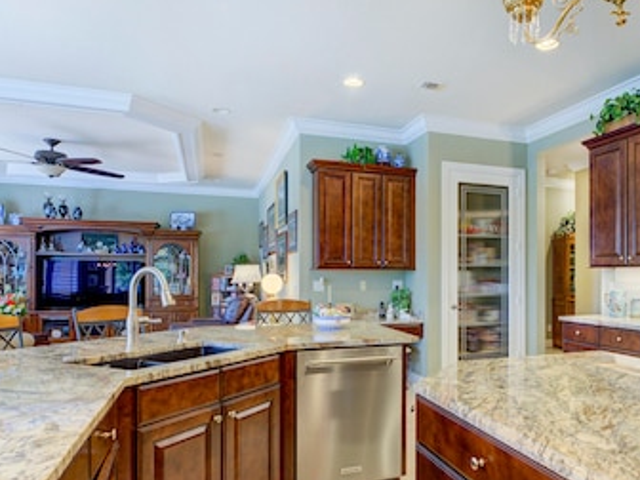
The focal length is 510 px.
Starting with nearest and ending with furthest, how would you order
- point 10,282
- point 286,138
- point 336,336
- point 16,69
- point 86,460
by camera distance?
1. point 86,460
2. point 336,336
3. point 16,69
4. point 286,138
5. point 10,282

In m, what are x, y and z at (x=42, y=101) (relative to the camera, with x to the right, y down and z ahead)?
(-2.26, -1.16, 5.01)

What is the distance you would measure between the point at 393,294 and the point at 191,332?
9.03 ft

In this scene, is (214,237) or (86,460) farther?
(214,237)

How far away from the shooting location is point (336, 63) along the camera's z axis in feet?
12.8

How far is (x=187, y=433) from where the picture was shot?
2.15 m

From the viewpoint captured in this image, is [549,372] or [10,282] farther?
[10,282]

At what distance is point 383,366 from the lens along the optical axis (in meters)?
2.78

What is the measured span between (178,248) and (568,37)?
727cm

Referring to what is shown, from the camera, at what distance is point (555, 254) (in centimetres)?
725

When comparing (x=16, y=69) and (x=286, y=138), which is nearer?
(x=16, y=69)

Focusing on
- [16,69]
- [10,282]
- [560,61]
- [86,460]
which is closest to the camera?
[86,460]

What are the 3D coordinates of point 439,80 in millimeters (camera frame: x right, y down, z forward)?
(995, -1286, 4051)

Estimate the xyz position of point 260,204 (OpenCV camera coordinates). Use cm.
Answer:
(-96, -62, 969)

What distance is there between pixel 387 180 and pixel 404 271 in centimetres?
100

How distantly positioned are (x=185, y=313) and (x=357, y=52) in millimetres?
6275

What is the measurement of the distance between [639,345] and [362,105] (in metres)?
3.13

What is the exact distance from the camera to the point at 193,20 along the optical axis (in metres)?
3.46

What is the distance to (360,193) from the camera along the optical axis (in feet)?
16.8

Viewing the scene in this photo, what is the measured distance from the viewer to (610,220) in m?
3.62

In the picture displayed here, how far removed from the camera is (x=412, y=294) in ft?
17.2

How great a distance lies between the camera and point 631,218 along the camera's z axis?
3.41m

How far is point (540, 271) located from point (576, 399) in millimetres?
4048
